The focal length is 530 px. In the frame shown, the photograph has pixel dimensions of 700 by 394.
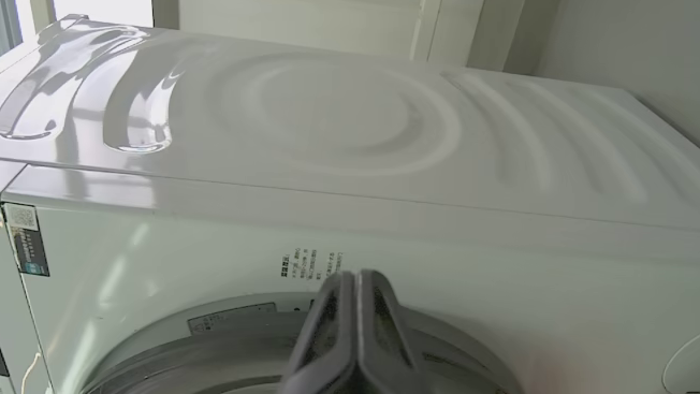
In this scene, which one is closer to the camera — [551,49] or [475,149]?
[475,149]

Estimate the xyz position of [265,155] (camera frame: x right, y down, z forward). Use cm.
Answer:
(-7.8, -3.7, 48.2)

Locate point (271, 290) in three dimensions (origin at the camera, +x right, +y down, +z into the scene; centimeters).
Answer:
(-6.6, 7.6, 42.5)

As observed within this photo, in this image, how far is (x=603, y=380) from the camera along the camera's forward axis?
498 millimetres

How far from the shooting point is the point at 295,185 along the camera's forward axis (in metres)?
0.440

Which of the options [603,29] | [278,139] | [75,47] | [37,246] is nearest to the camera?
[37,246]

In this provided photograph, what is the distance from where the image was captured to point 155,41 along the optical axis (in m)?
0.716

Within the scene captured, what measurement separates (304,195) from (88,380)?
0.887ft

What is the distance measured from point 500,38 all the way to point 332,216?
977mm

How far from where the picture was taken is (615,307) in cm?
45.2

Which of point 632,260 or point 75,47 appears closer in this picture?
point 632,260

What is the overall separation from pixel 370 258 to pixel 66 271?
0.790 ft

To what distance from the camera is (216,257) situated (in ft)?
1.335

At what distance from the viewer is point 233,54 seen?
28.51 inches

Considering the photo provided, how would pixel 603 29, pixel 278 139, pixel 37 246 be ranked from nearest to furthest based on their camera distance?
1. pixel 37 246
2. pixel 278 139
3. pixel 603 29

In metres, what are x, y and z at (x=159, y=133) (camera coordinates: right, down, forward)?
(-0.177, -0.058, 0.490)

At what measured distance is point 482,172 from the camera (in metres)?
0.505

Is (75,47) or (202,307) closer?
(202,307)

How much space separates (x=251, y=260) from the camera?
1.343 feet

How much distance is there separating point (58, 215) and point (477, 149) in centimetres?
38.6

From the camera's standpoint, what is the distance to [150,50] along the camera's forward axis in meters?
0.685

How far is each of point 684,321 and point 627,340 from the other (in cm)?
5.1

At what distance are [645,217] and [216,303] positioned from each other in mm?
379
